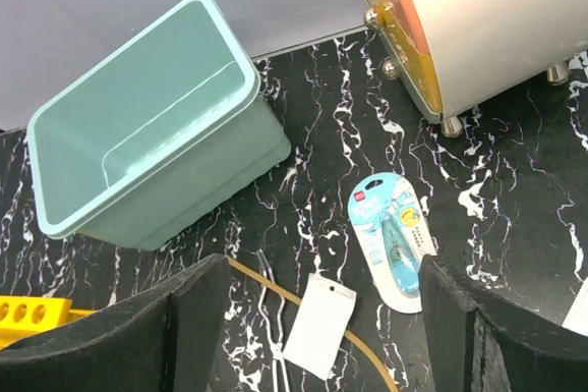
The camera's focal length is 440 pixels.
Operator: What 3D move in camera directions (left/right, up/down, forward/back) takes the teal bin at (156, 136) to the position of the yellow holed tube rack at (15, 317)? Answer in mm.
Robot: 105 left / 235 down / 143 back
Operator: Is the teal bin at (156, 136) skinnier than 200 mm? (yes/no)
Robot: no
